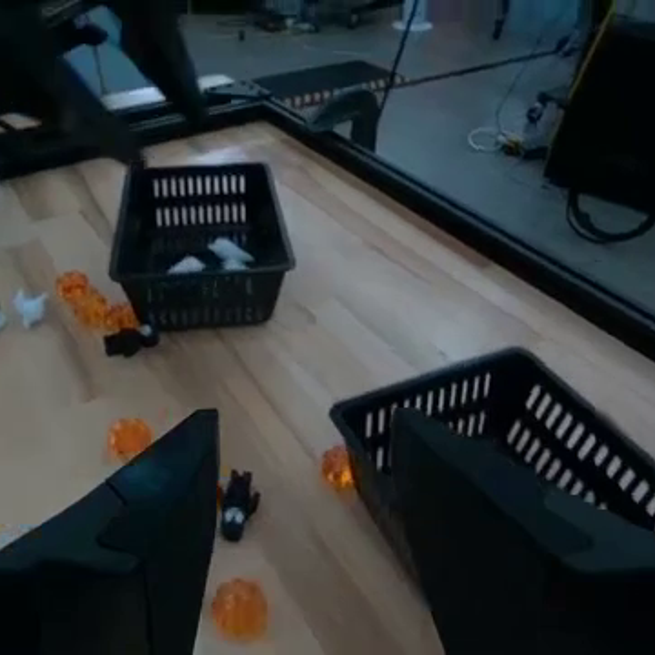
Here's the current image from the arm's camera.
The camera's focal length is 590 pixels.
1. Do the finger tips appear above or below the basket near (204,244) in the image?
below
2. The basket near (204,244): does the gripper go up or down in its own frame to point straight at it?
down
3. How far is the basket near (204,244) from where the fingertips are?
~368 millimeters
